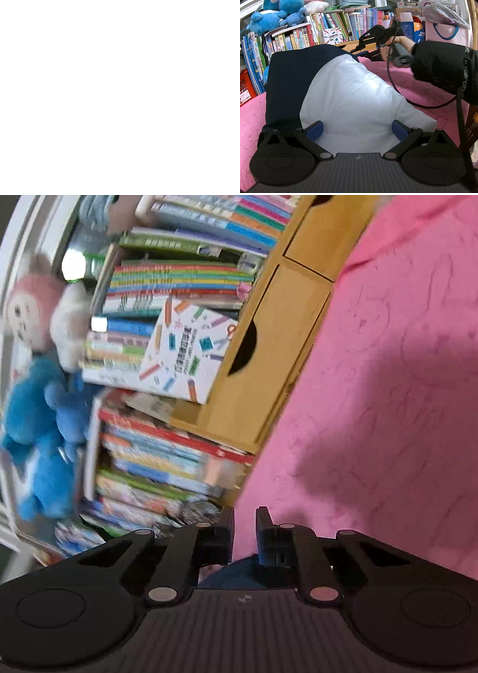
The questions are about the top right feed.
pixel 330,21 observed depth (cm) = 50
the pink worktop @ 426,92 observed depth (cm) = 22
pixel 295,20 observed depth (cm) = 37
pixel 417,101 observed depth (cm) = 20
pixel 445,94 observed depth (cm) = 20
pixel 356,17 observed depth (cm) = 53
